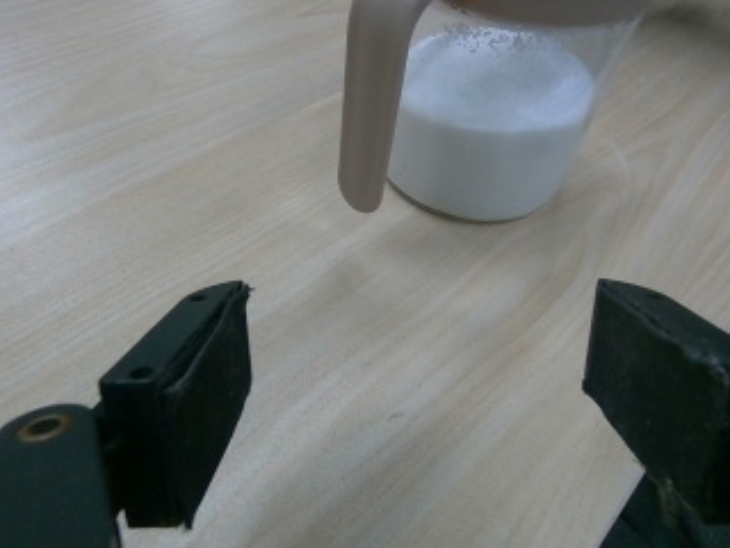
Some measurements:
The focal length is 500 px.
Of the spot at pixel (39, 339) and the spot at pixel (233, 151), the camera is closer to the spot at pixel (39, 339).
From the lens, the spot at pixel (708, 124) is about 0.263 m away.
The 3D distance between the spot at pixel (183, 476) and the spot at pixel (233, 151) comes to 0.168 m.
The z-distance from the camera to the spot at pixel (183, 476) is 0.069 m.
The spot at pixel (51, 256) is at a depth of 0.171 m.
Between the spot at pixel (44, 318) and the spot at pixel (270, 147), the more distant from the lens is the spot at pixel (270, 147).
